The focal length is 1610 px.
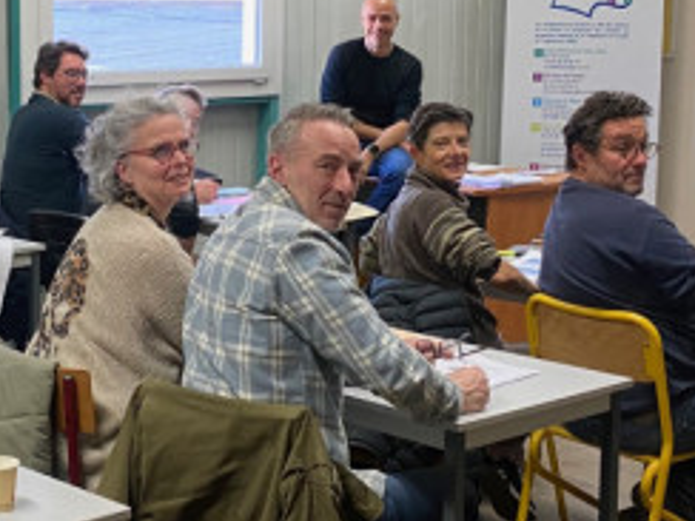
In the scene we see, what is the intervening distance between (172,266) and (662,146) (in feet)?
21.0

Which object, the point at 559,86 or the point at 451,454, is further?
the point at 559,86

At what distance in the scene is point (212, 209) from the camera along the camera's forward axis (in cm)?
632

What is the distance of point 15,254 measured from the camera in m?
5.31

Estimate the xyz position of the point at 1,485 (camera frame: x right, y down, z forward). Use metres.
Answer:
(-0.53, 0.35, 2.44)

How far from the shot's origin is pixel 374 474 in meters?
3.26

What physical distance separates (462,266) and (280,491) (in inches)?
69.8

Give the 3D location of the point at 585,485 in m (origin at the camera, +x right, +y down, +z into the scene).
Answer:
(0.74, 0.71, 5.26)

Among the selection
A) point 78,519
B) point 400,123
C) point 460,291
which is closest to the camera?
point 78,519

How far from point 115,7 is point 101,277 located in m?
4.34

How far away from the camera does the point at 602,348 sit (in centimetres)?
401

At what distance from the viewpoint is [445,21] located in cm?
928

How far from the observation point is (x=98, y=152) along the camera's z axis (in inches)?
142

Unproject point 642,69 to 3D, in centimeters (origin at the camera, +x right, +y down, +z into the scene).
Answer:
(152, -100, 878)

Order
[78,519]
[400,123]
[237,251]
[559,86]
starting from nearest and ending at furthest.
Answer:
[78,519]
[237,251]
[400,123]
[559,86]

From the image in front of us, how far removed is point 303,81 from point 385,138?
4.29ft

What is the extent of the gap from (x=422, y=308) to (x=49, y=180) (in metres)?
2.29

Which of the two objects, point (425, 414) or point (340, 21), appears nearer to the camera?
point (425, 414)

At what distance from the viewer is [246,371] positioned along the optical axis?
9.89 ft

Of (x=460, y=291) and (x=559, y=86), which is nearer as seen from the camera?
(x=460, y=291)

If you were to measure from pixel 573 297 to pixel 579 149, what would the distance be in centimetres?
38

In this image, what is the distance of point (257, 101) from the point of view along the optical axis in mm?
8279

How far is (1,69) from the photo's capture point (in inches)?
281
